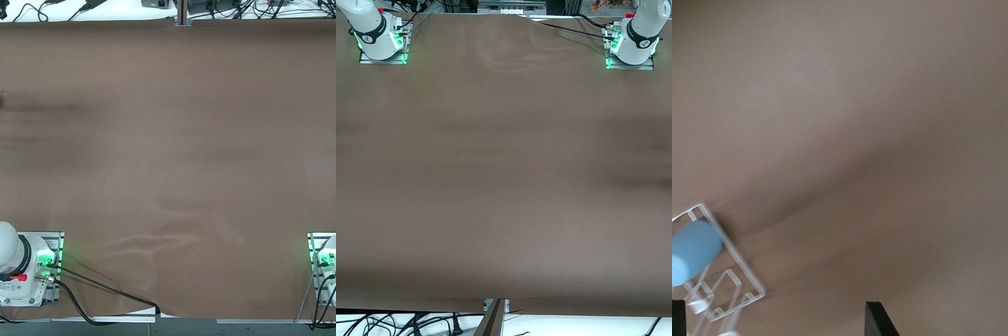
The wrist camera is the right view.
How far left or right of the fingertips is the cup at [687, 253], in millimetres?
151 to the left

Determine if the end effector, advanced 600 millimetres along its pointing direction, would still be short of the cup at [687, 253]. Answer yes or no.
No

